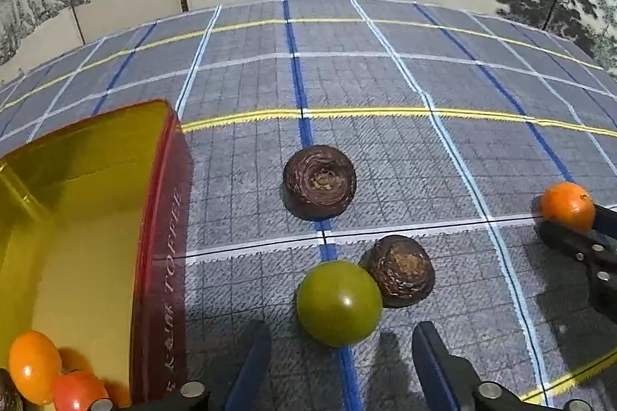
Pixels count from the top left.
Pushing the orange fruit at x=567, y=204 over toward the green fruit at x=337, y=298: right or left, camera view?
left
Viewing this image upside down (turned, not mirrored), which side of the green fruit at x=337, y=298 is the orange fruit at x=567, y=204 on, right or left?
left
